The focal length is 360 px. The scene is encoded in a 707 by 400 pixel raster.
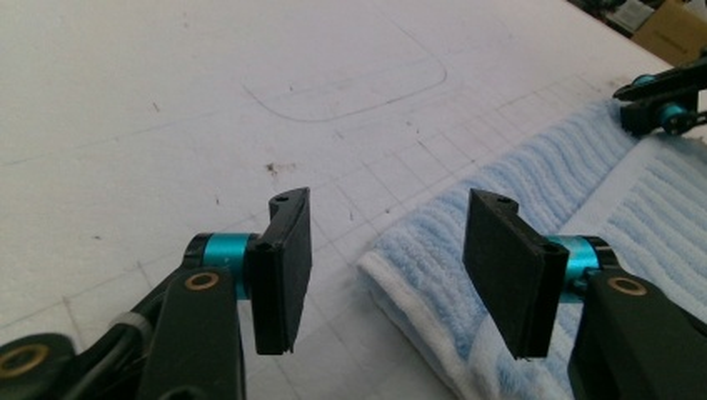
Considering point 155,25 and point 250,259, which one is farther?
point 155,25

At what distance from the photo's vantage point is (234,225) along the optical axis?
129mm

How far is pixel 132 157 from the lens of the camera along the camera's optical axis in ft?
0.443

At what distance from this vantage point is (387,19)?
27.3 centimetres

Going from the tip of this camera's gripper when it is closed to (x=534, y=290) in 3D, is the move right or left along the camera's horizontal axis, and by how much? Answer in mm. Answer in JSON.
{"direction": "right", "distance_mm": 25}

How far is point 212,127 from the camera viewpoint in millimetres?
155

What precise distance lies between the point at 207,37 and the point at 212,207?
0.114 meters

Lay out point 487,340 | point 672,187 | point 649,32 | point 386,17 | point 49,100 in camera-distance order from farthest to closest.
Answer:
point 649,32, point 386,17, point 672,187, point 49,100, point 487,340

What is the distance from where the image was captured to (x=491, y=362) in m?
0.114

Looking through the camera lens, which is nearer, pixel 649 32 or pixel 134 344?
pixel 134 344

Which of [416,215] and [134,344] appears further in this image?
[416,215]

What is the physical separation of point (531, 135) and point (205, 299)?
8.64 inches

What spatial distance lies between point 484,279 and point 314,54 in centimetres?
17.3

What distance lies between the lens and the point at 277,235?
74mm

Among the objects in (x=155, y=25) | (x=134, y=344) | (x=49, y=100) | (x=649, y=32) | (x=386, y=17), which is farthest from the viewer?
(x=649, y=32)

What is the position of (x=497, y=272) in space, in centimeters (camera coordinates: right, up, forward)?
(3.4, -1.7, 8.3)

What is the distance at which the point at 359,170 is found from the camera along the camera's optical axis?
163 millimetres

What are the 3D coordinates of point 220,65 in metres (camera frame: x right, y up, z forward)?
(-0.067, 0.068, 0.183)

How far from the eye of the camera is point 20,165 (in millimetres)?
120

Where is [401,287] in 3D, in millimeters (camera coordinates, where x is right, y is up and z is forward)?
(17, -31, 125)

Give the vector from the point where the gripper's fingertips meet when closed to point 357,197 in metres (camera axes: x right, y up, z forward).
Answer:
(-0.008, 0.007, 0.040)

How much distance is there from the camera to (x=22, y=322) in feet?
0.309

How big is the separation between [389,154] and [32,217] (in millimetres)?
137

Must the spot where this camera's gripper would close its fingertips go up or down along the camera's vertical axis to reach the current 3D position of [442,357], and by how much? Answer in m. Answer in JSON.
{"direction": "down", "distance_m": 0.044}

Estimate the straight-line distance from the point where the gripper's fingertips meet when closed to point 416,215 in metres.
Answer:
0.042

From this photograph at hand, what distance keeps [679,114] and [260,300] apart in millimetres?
282

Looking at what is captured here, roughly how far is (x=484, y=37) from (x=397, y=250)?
25.2 cm
